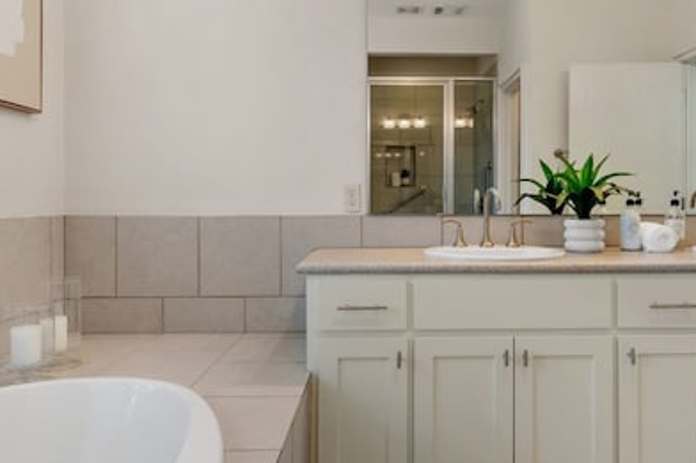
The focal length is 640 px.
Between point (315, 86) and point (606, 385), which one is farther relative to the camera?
point (315, 86)

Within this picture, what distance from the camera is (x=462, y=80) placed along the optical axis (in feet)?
7.90

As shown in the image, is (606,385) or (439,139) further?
(439,139)

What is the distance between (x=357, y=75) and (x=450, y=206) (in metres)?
0.62

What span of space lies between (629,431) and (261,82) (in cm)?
176

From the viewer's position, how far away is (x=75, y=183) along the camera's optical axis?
2516 mm

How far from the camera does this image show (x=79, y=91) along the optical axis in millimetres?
2488

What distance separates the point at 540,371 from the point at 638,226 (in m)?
0.73

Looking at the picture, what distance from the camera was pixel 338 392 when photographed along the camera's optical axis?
1966 millimetres

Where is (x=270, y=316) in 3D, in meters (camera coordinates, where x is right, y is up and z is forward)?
(-0.29, -0.32, 2.51)

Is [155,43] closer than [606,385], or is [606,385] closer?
[606,385]

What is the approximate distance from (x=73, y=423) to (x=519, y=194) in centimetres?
168

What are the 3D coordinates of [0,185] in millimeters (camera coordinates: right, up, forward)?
(-1091, 150, 2095)

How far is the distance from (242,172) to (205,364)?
76cm

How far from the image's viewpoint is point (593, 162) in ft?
7.89

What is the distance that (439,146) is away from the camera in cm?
243

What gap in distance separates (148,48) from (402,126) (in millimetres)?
1016

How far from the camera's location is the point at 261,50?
245 centimetres

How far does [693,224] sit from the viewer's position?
2428 mm

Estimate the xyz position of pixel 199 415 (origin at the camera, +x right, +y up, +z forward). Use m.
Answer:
(-0.30, -0.38, 1.36)

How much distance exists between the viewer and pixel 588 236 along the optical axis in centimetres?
223
